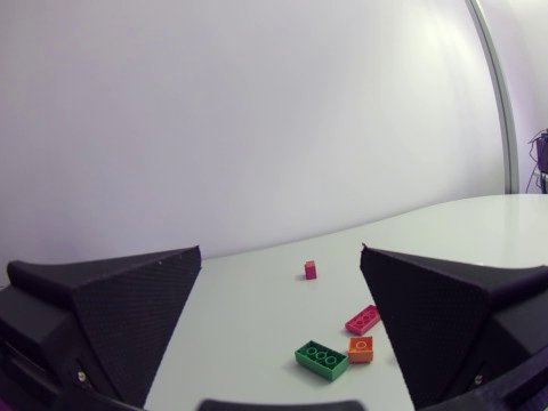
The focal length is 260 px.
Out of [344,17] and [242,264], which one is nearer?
[242,264]

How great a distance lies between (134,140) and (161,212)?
24.0 centimetres

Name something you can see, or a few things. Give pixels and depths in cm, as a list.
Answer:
- long green brick [323,359]: 27.7 cm

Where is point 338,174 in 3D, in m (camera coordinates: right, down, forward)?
(0.212, -0.102, 0.833)

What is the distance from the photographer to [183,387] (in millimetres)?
268

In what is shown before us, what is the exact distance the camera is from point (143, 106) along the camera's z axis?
2.267 feet

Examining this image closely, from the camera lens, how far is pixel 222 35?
699 mm

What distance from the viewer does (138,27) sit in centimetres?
63.8

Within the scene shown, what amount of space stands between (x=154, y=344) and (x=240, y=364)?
30.1 cm

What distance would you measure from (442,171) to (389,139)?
31.0cm

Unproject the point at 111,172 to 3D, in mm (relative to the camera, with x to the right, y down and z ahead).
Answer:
(-516, -93, 702)

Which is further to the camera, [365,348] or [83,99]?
[83,99]

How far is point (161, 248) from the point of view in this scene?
2.512 feet

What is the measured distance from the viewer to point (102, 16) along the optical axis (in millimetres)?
596

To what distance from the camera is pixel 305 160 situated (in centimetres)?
80.7

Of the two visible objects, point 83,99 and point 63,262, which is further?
point 63,262

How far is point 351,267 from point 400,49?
0.863 meters

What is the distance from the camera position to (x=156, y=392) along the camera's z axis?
0.254m
